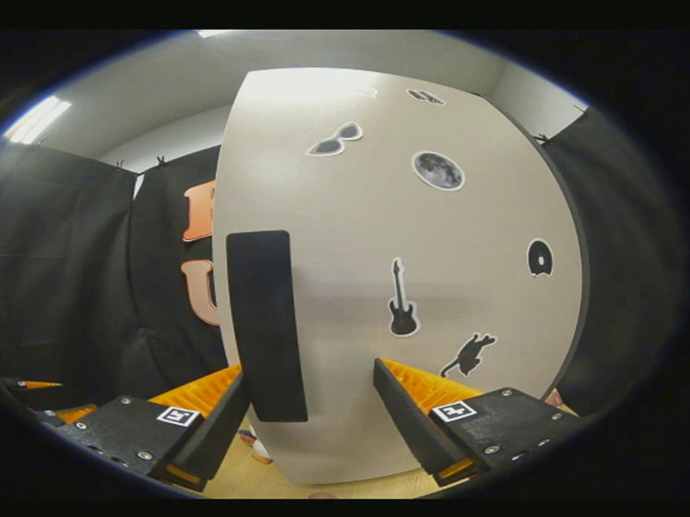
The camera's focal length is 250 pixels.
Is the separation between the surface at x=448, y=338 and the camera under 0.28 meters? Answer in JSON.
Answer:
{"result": true}
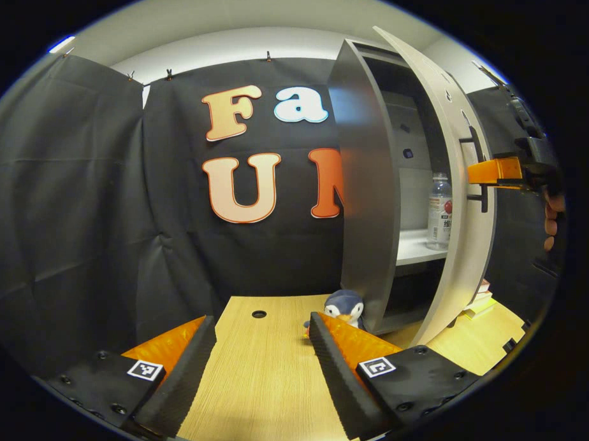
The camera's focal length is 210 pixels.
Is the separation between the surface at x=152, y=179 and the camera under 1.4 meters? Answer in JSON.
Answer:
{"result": true}
